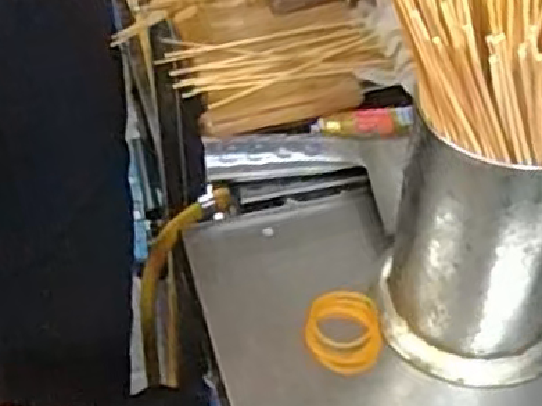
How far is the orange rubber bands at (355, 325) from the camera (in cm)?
53.5
